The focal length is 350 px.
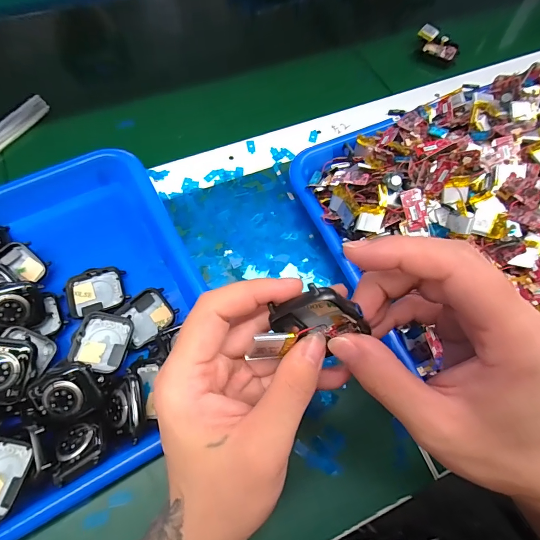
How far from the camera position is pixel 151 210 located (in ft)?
0.978

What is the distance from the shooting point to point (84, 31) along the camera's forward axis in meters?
0.795

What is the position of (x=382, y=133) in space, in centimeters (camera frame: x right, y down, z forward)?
(10.3, -12.5, 31.9)

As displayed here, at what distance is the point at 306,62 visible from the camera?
18.60 inches

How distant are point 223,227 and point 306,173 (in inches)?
3.61

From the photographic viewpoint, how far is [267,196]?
33.9 cm

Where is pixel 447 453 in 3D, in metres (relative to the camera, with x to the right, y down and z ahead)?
(0.077, 0.079, 0.151)

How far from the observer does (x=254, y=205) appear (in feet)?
1.094

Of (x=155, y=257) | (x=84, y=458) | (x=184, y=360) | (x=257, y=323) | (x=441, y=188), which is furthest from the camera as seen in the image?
(x=155, y=257)

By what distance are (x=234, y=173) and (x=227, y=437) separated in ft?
0.836

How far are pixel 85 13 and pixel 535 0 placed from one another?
1.154 meters

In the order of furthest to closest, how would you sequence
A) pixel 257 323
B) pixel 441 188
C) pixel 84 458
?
pixel 441 188 > pixel 84 458 > pixel 257 323

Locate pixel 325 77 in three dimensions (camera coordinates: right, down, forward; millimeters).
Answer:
(73, -256, 465)

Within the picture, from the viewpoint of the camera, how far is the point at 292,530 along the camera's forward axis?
0.811ft

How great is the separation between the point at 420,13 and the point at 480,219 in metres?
1.028

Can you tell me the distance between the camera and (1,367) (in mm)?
232

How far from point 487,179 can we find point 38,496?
0.377m

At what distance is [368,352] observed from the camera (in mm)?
160

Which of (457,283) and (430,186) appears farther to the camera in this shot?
(430,186)

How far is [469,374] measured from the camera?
147 millimetres

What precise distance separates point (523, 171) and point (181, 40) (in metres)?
0.996

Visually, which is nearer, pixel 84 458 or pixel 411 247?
pixel 411 247

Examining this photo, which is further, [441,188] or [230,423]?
[441,188]
